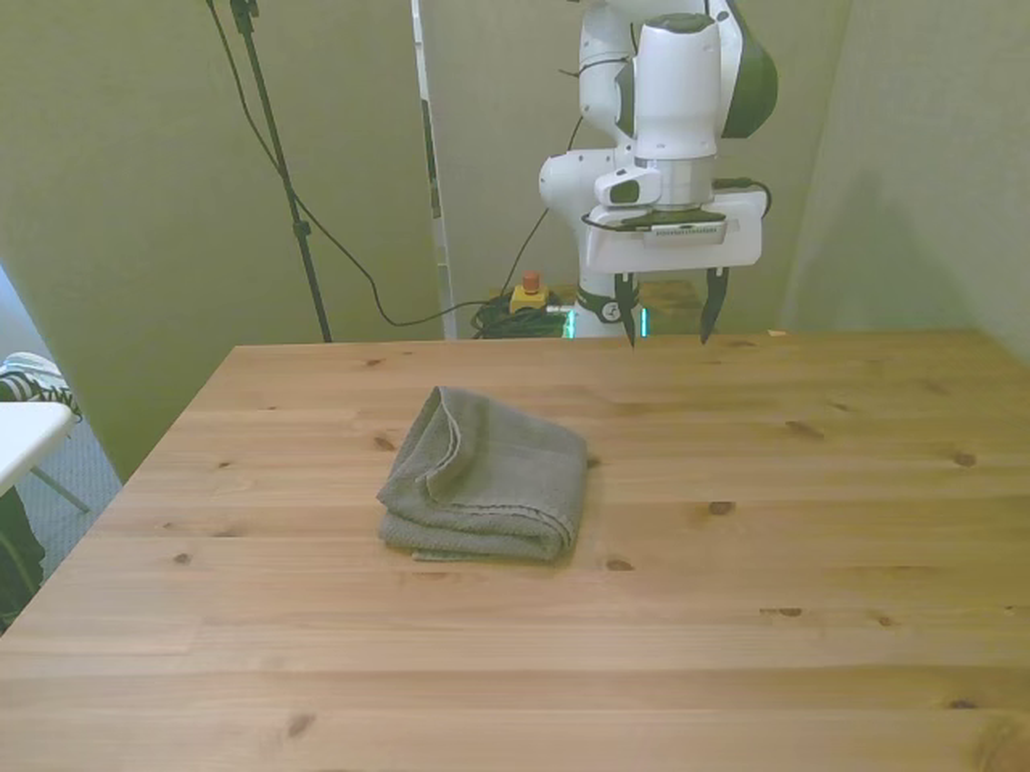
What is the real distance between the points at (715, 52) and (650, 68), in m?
0.06
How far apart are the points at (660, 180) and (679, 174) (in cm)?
2.0
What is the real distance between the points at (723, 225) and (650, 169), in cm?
10.9
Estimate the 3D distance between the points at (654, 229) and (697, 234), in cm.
4.8
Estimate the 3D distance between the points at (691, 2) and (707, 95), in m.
0.25
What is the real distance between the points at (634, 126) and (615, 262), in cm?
14.7
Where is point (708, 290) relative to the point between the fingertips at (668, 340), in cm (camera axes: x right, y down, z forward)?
3.7, -5.5, -4.2
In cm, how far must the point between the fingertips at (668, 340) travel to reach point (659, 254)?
11.6
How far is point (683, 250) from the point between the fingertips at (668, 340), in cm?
11.9
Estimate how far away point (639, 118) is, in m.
0.66
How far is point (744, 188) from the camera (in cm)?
69.7
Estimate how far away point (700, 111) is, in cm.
62.6
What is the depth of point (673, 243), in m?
0.71
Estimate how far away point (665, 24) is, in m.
0.61
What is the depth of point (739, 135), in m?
0.73
